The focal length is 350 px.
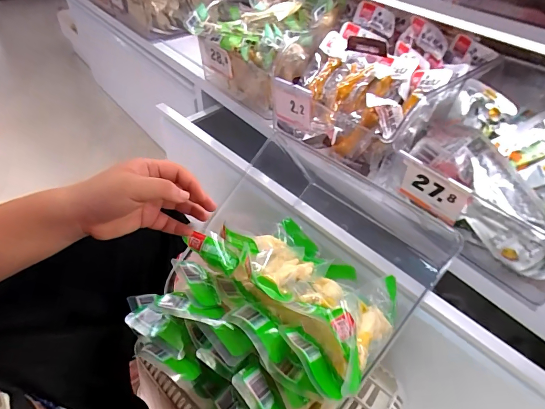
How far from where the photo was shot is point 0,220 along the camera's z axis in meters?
0.302

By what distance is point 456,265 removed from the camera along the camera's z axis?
43.7 centimetres

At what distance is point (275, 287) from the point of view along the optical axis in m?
0.364

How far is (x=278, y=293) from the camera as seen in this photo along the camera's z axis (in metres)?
0.364

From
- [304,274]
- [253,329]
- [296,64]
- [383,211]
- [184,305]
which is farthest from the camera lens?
[296,64]

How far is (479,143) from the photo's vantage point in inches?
15.80

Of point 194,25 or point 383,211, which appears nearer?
point 383,211

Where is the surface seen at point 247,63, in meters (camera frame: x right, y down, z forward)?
(-0.045, -0.248, 0.611)

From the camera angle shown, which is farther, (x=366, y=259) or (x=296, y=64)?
(x=296, y=64)

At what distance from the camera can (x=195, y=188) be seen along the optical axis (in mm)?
347

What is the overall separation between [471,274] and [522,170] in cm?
13.7

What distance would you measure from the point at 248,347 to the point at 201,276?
0.355ft

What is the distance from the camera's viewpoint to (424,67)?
20.03 inches

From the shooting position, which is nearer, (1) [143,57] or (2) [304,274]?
(2) [304,274]

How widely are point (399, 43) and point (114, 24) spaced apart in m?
0.903

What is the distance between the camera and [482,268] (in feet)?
1.426

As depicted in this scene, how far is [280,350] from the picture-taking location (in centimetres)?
34.2

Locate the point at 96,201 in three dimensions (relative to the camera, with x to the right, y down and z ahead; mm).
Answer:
(-155, -3, 306)

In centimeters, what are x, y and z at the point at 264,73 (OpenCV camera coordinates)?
(-1.3, -22.6, 59.8)

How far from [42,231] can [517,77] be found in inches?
35.39

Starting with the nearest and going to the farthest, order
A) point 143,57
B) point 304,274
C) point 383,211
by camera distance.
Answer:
point 304,274 → point 383,211 → point 143,57

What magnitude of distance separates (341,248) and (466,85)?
0.930 ft

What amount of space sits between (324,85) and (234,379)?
0.467 meters
